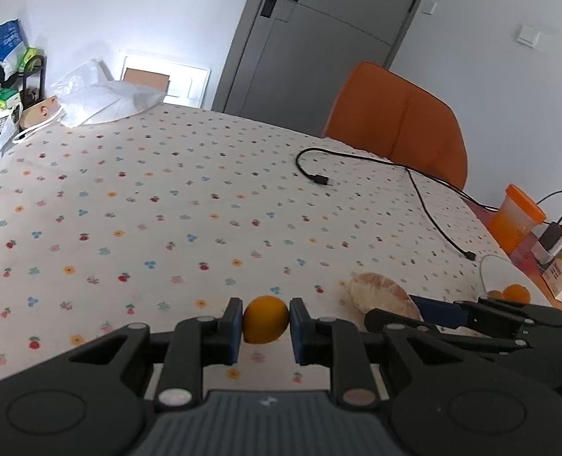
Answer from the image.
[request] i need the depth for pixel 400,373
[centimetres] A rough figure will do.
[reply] approximately 7 cm
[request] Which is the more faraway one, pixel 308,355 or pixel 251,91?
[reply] pixel 251,91
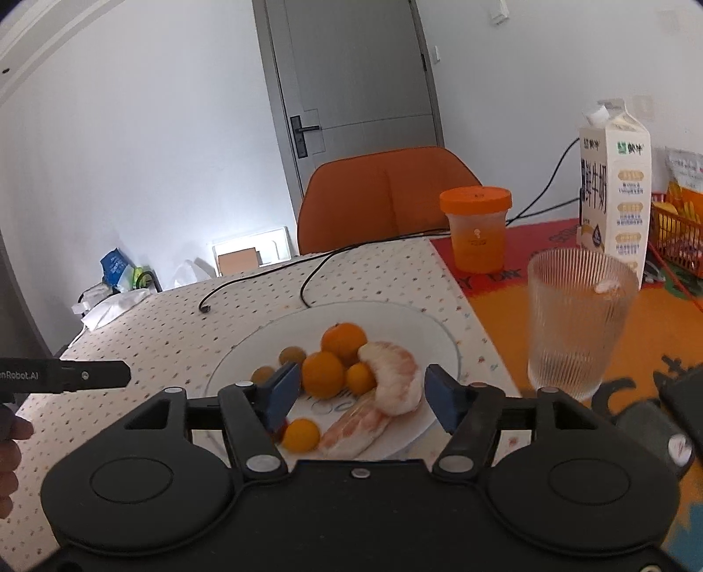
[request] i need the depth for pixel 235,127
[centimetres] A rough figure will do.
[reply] approximately 153 cm
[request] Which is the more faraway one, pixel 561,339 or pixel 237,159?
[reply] pixel 237,159
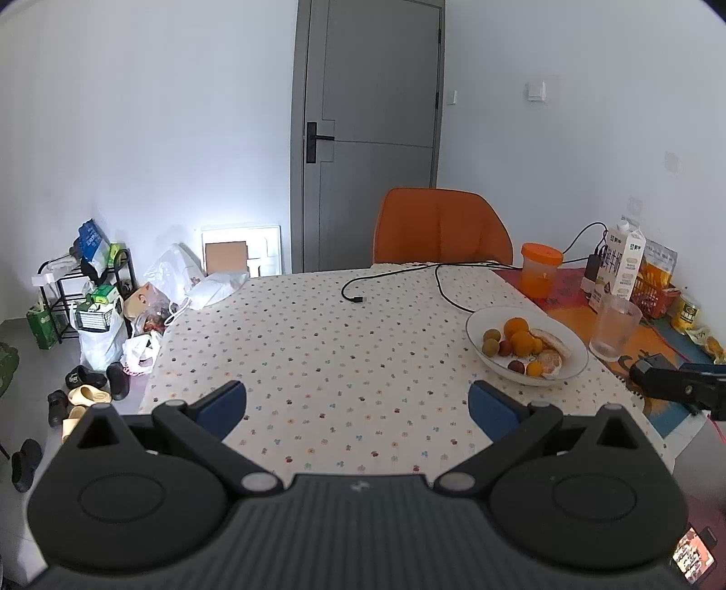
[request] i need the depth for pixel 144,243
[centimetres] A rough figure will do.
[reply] approximately 166 cm
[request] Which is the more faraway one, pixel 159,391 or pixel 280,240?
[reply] pixel 280,240
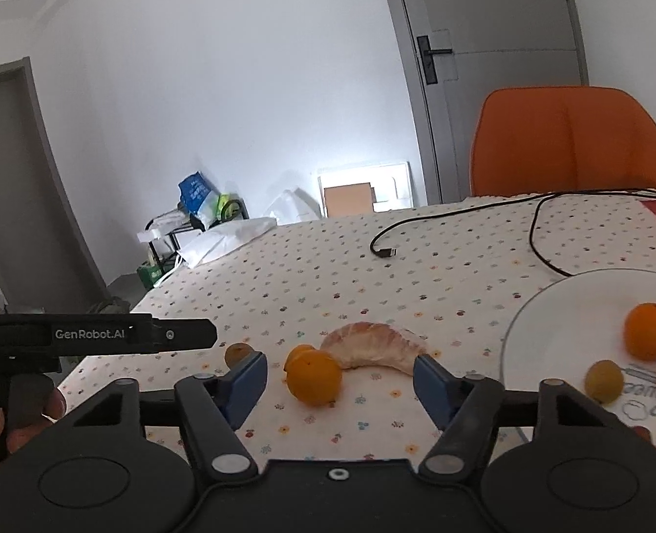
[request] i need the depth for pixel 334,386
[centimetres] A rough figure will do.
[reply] approximately 23 cm
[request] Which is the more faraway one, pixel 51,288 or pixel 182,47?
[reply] pixel 51,288
